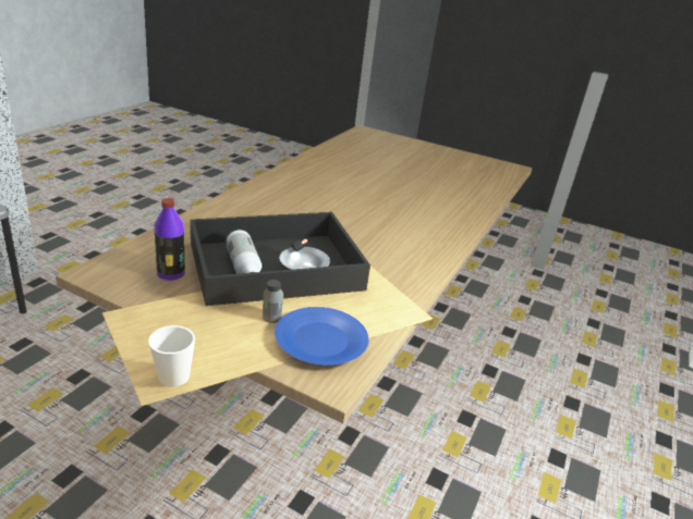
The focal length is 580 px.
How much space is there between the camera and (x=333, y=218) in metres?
1.628

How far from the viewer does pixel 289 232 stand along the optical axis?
64.50 inches

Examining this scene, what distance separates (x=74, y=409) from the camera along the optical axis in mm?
1883

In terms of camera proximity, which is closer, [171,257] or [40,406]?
[171,257]

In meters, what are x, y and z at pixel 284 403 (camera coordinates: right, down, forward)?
(-0.216, 0.504, 2.033)

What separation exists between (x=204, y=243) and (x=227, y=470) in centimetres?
71.4

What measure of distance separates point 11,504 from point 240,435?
0.672m

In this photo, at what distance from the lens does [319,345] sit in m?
1.244

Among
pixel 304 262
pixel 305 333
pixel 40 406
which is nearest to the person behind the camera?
pixel 305 333

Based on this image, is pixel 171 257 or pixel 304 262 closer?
pixel 171 257

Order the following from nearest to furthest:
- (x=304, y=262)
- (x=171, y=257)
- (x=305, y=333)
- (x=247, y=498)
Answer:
(x=305, y=333)
(x=171, y=257)
(x=304, y=262)
(x=247, y=498)

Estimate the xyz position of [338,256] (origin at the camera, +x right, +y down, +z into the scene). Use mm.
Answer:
(-23, -9, 1591)

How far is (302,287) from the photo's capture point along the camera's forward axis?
1389 millimetres

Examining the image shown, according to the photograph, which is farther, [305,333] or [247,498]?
[247,498]

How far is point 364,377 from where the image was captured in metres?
1.181

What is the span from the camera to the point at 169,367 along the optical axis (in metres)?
1.053

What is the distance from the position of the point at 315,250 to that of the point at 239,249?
20.5 centimetres

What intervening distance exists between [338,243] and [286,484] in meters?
0.751

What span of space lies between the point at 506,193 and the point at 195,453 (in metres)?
1.385

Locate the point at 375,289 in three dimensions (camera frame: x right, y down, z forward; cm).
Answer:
(7.2, 7.7, 146.9)

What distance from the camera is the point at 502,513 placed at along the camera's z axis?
5.764ft

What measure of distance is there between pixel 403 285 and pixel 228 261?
457 millimetres

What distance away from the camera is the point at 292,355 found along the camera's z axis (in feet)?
3.882
